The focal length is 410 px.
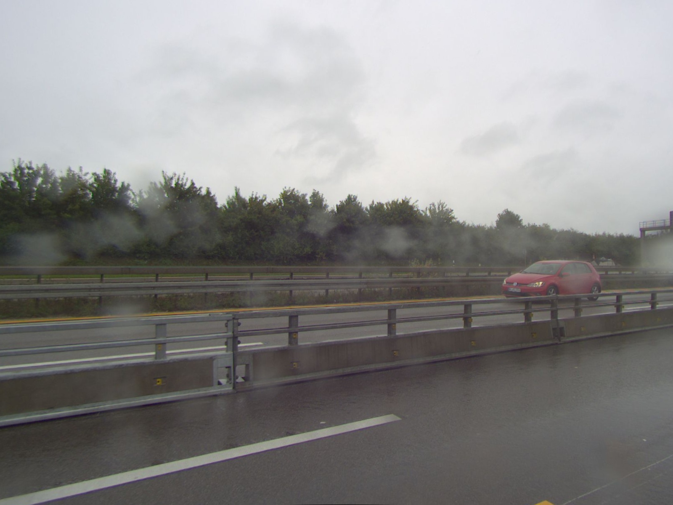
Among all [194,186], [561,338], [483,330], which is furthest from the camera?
[194,186]

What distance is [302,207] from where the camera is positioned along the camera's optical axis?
137 ft

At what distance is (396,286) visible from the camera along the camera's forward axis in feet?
53.4

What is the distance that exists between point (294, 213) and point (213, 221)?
25.4ft

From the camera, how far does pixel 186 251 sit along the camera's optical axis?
36067mm

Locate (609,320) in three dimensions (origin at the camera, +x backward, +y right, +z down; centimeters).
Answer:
(-855, 572, 137)

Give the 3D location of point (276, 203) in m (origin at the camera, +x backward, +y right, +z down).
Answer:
(-41.73, -6.04, -4.73)

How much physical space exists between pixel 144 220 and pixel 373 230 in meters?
23.0

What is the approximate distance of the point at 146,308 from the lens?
1105 centimetres

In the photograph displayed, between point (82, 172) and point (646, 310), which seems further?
point (82, 172)

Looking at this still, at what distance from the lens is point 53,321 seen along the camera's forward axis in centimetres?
894

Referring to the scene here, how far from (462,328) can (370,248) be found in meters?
38.5

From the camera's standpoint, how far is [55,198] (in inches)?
1296

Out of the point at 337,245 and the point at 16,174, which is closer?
the point at 16,174

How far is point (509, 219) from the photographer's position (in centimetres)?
5816

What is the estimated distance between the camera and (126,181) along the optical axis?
34607mm

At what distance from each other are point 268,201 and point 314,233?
5468 millimetres

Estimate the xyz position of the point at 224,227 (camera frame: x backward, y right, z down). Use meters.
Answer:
(-38.63, -10.40, -2.22)

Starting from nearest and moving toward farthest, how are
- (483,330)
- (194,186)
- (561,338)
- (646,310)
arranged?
1. (483,330)
2. (561,338)
3. (646,310)
4. (194,186)

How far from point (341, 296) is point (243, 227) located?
26.2 m

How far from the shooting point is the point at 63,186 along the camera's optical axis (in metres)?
32.4

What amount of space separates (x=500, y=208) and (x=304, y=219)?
103ft

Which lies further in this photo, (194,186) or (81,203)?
(194,186)
